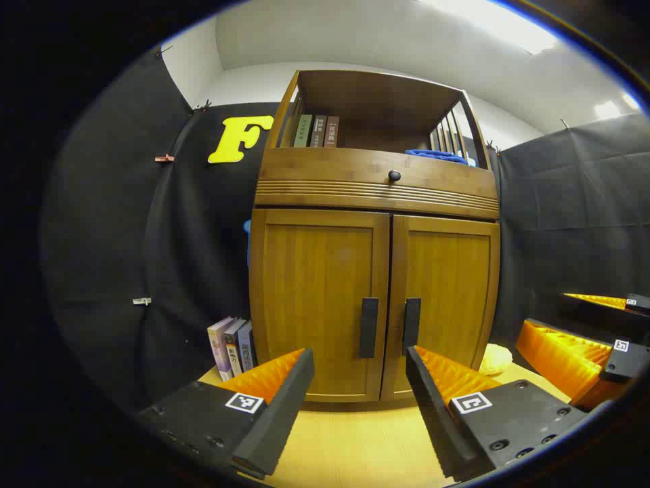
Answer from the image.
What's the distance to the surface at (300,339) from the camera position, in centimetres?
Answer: 42.0
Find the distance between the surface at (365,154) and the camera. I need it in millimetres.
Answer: 445
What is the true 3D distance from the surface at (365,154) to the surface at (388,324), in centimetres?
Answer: 42.5
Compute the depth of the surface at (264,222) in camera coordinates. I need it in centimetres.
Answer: 43.2
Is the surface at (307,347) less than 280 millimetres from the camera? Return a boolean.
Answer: False
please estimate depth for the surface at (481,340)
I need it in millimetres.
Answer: 393
